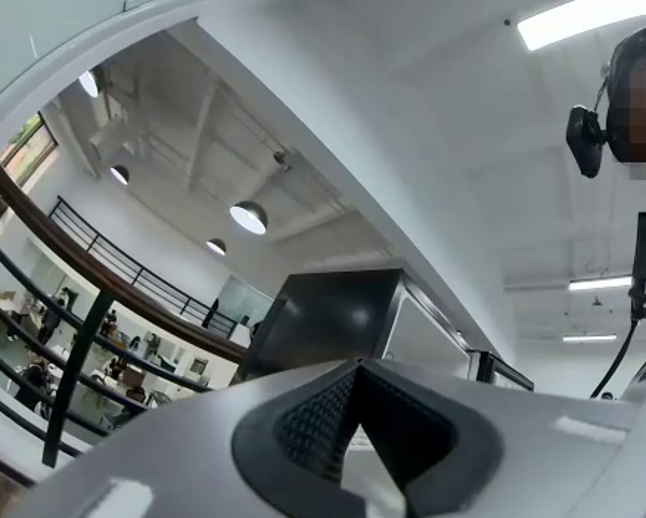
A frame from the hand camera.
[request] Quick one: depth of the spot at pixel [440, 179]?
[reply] 7.0 feet
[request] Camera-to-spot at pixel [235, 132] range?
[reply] 10.5 feet
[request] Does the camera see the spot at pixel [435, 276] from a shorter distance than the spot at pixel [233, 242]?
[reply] Yes
